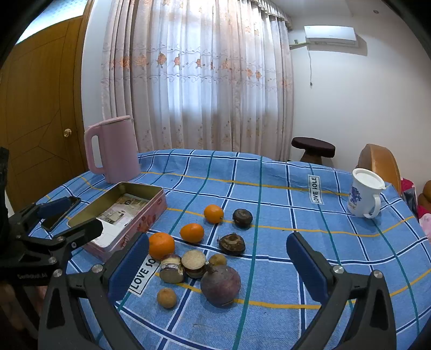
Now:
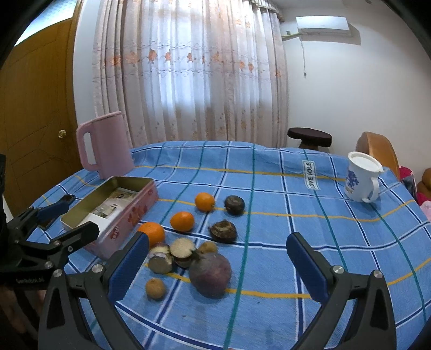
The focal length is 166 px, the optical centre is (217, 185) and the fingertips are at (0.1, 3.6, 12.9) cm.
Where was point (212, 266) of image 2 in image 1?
[225, 279]
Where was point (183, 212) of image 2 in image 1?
[193, 224]
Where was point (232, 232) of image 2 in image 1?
[241, 245]
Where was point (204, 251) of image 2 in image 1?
[214, 263]
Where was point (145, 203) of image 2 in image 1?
[154, 212]
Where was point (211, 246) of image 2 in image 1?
[221, 259]
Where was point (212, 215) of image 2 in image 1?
[221, 227]
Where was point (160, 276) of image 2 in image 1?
[171, 286]
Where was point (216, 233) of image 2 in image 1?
[225, 245]
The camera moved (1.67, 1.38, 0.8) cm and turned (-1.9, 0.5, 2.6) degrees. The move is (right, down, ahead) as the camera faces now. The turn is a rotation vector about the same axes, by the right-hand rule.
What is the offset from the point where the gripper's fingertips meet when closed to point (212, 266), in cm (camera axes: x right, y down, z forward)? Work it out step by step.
Same point in image 1: (225, 279)
Lens distortion: too large to triangulate
Depth by eye ≈ 16.0 cm
Right of the camera ≈ -0.5 cm
Down from the camera ≈ 8.6 cm
From the fingertips = (right, down, depth) - fingertips = (-0.5, 8.6, 16.0) - (0.1, 3.6, 12.9) = (-0.6, 5.0, 3.1) cm
Would closing now pinch that exact spot? no
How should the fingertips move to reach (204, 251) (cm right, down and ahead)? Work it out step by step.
Same point in image 1: (214, 263)
Lens distortion: too large to triangulate
Depth by eye ≈ 20.6 cm
Right of the camera ≈ -1.8 cm
Down from the camera ≈ 8.7 cm
From the fingertips = (right, down, depth) - fingertips = (-1.8, 8.7, 20.6) - (0.1, 3.6, 12.9) = (-1.9, 5.1, 7.7) cm
Would closing now pinch that exact spot? no
